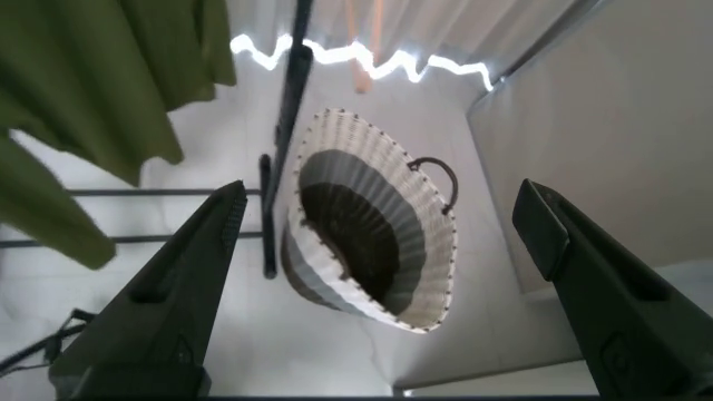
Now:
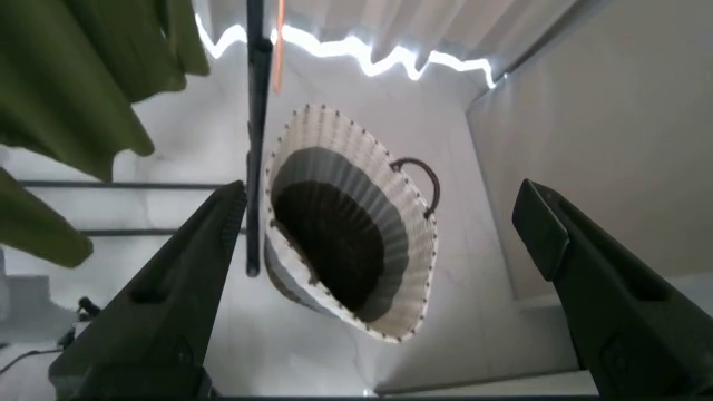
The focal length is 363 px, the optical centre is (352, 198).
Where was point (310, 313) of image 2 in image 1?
[327, 313]
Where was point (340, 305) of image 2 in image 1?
[370, 299]
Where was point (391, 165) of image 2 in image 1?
[409, 165]
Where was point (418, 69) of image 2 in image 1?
[418, 72]
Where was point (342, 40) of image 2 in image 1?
[347, 46]
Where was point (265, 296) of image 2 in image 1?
[282, 298]
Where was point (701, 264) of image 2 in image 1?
[701, 250]
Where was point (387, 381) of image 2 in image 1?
[405, 376]
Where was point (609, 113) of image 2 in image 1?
[607, 111]
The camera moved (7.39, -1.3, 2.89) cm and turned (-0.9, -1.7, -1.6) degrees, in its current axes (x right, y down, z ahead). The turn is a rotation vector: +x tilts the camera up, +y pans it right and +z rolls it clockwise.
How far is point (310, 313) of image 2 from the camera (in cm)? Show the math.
In image 1: (327, 313)
Lens distortion: small
Corrected for the turn = (327, 313) rotated by (0.9, 1.7, 1.6) degrees = (335, 306)
Disparity in x = 335 - 310 = 25 px
Pixels from centre = 335 - 352 = -17 px
Depth = (focal length · move right - pixels from centre · move ahead) / disparity = (363 · 7.39 - (-17) · 2.89) / 25 = (2682.57 - (-49.13)) / 25 = 2731.7 / 25 = 109.3 cm
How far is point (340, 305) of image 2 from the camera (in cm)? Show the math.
In image 1: (370, 299)
Lens distortion: small
Corrected for the turn = (370, 299) rotated by (0.9, 1.7, 1.6) degrees = (378, 294)
Disparity in x = 378 - 340 = 38 px
Pixels from centre = 378 - 352 = 26 px
Depth = (focal length · move right - pixels from centre · move ahead) / disparity = (363 · 7.39 - 26 · 2.89) / 38 = (2682.57 - 75.14) / 38 = 2607.43 / 38 = 68.6 cm
